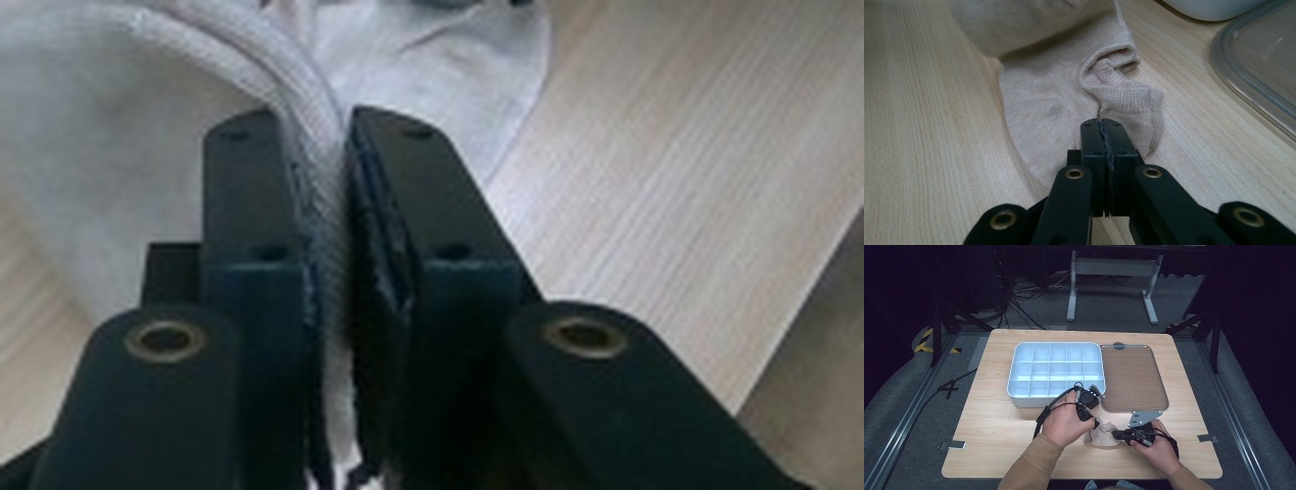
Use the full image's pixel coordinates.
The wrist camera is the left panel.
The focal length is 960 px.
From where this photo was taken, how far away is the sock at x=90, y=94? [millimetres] 141 millimetres
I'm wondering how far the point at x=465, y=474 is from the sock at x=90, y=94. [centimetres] 8.7 centimetres
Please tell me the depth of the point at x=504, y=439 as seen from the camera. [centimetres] 8.4 centimetres
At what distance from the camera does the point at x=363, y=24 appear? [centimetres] 18.2 centimetres
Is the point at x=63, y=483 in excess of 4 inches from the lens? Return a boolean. false
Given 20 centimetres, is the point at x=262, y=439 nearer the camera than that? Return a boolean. true
